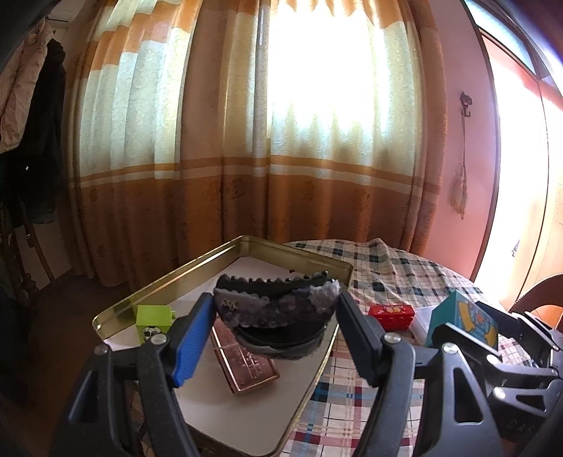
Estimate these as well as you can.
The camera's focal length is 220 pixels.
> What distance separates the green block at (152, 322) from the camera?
about 6.8 inches
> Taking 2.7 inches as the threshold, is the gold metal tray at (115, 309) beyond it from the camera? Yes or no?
yes
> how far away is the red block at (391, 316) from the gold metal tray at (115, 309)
about 12.3 inches
